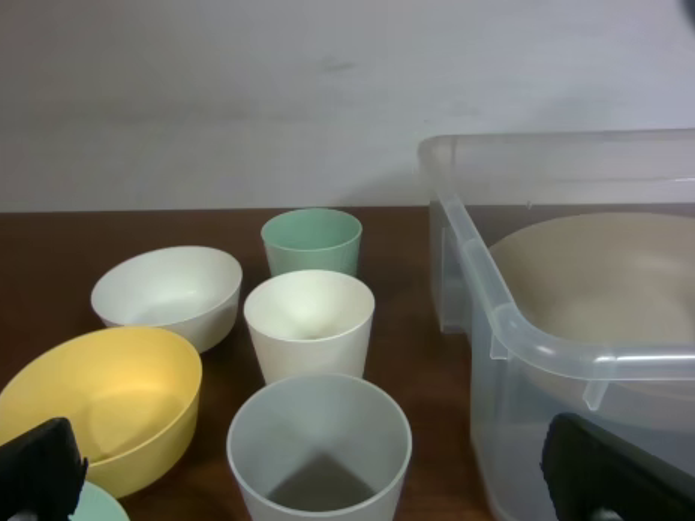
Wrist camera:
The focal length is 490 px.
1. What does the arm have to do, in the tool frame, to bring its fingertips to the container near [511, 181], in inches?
6.2 in right, 1.5 in down, 12.6 in forward
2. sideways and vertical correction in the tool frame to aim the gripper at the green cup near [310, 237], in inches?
0.3 in left, 3.3 in down
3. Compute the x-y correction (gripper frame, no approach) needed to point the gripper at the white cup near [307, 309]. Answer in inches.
0.3 in left, 3.8 in down
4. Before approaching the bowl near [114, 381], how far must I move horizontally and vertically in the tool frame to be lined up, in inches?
5.7 in left, 5.8 in down
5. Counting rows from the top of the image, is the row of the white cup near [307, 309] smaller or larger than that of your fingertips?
Smaller
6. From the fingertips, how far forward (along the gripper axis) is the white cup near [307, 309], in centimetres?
21.5 cm
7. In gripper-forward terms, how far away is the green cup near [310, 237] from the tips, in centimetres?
31.0 cm
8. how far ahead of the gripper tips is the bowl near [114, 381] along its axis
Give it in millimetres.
202 mm
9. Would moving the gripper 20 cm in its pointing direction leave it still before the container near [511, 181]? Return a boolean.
True
